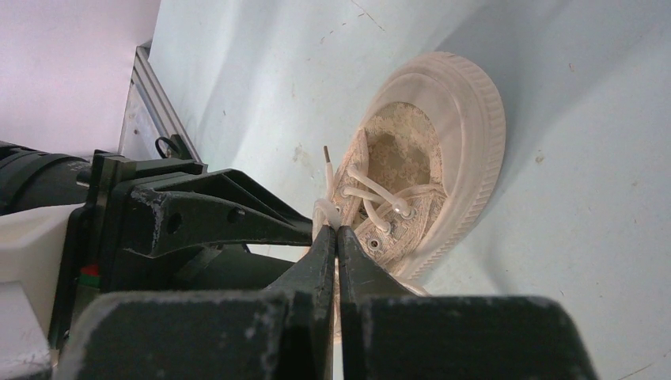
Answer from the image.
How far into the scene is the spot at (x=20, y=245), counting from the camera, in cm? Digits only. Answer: 11.0
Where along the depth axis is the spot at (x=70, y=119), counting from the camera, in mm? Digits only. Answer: 664
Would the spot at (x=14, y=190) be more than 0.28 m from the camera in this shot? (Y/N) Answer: N
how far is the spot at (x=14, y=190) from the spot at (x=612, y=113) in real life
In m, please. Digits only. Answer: 0.286
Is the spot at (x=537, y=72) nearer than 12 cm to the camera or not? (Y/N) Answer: N
